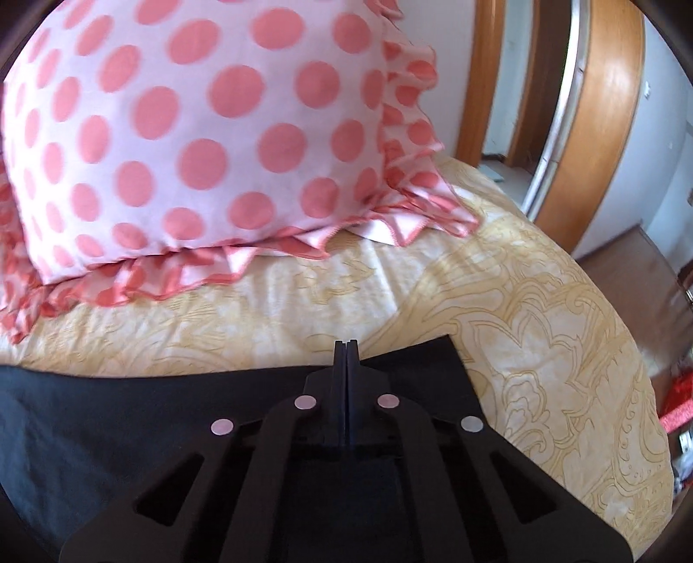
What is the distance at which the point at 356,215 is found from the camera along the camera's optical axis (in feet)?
0.618

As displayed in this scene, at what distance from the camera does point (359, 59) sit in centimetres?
12.6

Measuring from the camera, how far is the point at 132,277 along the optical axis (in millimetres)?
156

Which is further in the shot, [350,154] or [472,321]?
[350,154]

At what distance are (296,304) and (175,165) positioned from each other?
115 mm

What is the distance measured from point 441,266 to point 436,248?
0.051 feet

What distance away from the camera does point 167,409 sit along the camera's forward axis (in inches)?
3.95

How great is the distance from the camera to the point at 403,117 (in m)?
0.197

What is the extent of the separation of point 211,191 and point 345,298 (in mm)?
106

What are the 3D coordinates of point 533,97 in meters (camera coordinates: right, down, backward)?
(1.590, -1.554, -1.412)

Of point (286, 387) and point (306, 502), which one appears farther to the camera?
point (286, 387)

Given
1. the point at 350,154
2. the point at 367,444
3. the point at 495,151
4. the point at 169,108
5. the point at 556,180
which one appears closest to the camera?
the point at 367,444

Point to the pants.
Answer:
(130, 416)

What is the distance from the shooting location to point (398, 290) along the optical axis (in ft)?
0.488

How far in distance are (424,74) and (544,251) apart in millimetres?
190

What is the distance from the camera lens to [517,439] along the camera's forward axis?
0.091 m

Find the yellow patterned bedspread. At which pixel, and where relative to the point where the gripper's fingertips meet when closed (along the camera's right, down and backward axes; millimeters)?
(542,312), offset (125, -17, -7)

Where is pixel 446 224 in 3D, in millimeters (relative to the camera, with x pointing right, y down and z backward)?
(74, -42, -183)

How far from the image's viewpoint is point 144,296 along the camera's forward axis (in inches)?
5.75
